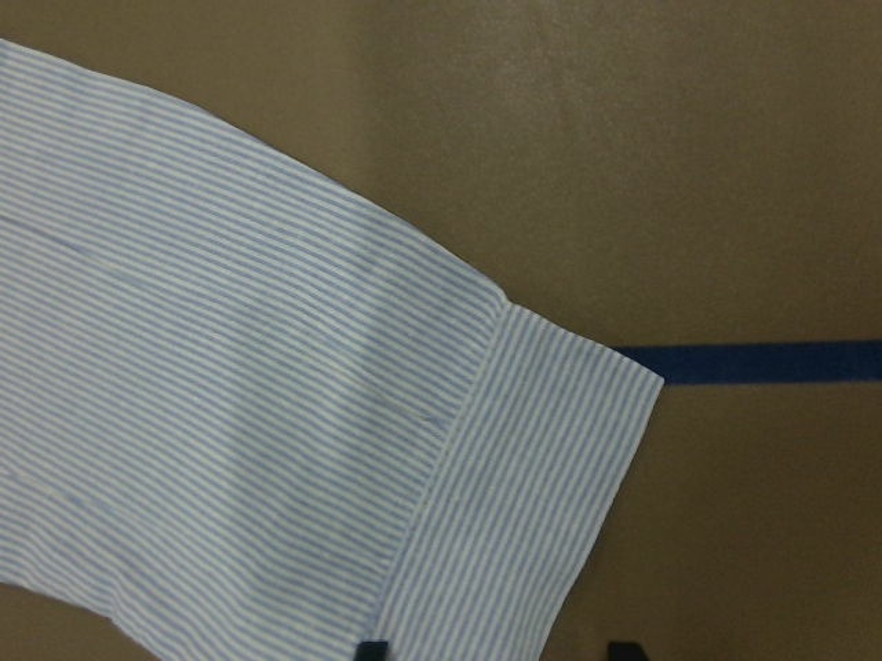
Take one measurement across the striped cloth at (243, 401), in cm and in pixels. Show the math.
Physical span ≈ 13.7 cm
Edges: (130, 635), (346, 190)
Span in pixels = sqrt((346 - 130)^2 + (635 - 190)^2) = 495 px
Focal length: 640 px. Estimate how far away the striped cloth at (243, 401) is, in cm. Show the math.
Depth = focal length * physical span / span in pixels = 640 * 13.7 / 495 = 17.7 cm
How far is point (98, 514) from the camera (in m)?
0.181
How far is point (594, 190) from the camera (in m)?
0.166
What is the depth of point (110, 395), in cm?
18.2
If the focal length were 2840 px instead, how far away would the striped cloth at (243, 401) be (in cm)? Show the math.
Depth = focal length * physical span / span in pixels = 2840 * 13.7 / 495 = 78.6 cm
